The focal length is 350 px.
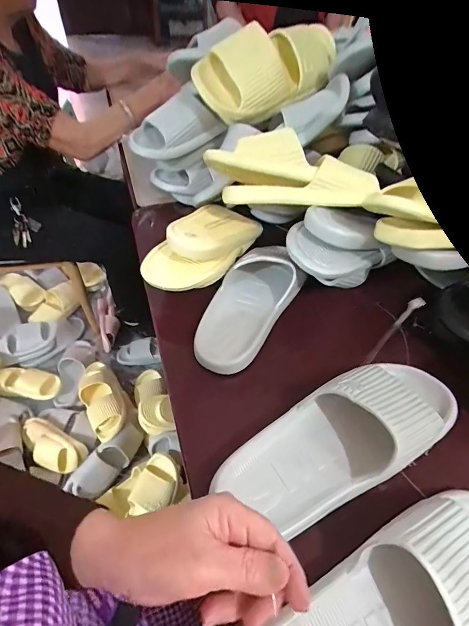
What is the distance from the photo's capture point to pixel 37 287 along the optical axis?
144.9cm

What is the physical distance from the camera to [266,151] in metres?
0.47

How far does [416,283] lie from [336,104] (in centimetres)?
32.2

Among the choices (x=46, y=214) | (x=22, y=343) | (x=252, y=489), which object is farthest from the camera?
(x=22, y=343)

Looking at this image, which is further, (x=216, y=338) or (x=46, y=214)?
(x=46, y=214)

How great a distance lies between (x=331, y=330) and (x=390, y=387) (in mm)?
153

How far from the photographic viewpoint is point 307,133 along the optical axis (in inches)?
22.97

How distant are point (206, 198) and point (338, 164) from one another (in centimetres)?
21.2

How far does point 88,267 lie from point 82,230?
393mm

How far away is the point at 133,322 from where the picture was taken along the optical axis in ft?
4.50

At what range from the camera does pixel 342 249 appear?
0.49 meters

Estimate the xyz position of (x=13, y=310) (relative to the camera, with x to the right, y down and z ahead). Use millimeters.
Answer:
(-909, -12, 1451)

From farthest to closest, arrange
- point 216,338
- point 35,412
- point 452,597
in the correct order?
point 35,412 > point 216,338 > point 452,597

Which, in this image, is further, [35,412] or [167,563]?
[35,412]

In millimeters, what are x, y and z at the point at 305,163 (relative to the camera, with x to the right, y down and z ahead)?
(97, -202, 478)

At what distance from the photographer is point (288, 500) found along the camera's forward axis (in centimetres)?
33.9

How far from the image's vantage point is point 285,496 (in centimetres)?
34.1

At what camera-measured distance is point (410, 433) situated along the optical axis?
33.9cm

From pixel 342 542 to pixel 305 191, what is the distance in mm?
416

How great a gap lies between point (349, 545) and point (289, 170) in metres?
0.44

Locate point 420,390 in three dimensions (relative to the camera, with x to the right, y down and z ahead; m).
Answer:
(0.210, 0.088, 0.399)

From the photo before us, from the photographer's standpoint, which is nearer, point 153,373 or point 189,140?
point 189,140

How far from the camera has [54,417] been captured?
111.7 centimetres
